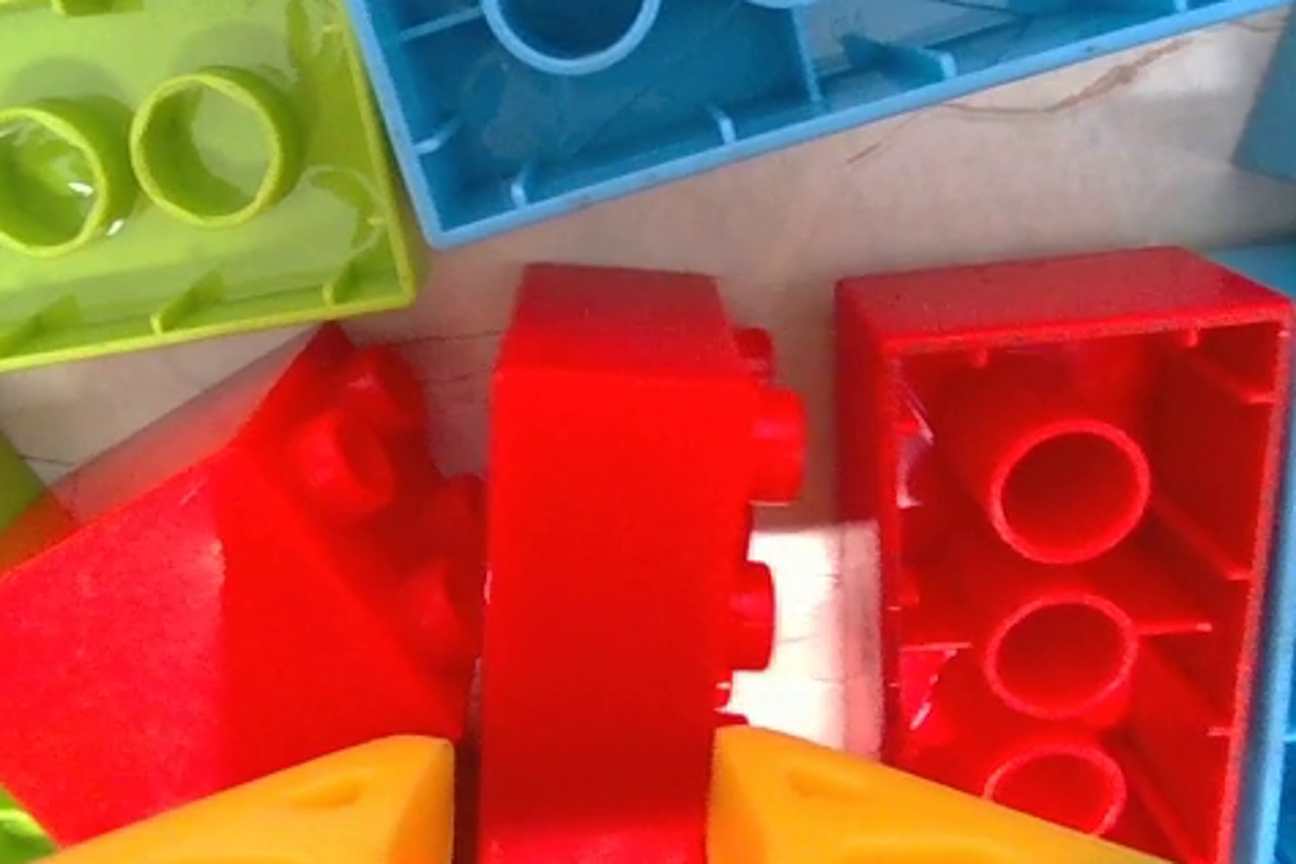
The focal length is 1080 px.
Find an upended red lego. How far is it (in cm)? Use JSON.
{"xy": [611, 512], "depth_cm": 8.2}
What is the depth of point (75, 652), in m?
0.087
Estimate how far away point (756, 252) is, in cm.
10.5
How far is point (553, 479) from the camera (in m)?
0.082
